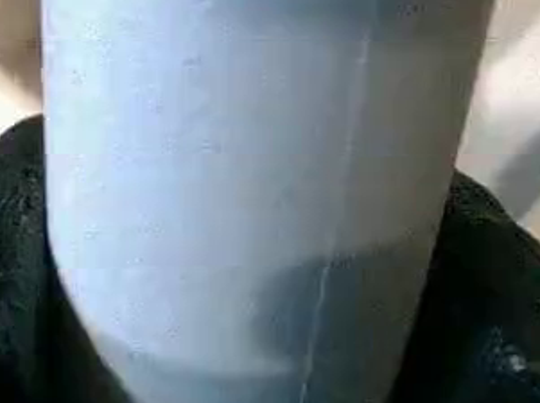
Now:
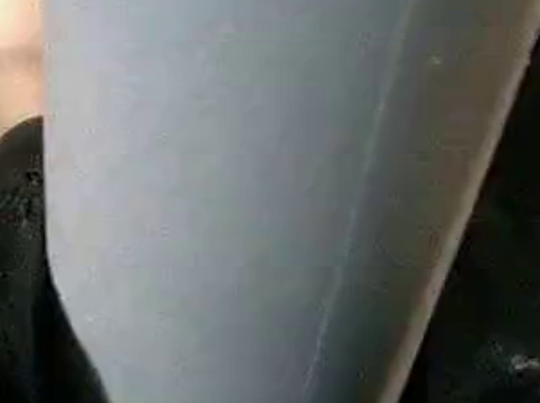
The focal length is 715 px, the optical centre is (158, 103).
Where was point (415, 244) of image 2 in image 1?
on the gripper
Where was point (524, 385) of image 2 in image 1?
on the gripper
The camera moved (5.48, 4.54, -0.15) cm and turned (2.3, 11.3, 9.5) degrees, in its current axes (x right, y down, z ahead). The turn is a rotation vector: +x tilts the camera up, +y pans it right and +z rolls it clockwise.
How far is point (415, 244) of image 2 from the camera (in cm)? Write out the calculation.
In image 1: it moves with the camera, so can't triangulate
Depth by eye ≈ 6.2 cm
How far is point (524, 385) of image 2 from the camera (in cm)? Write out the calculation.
In image 1: it moves with the camera, so can't triangulate
Depth by eye ≈ 6.2 cm
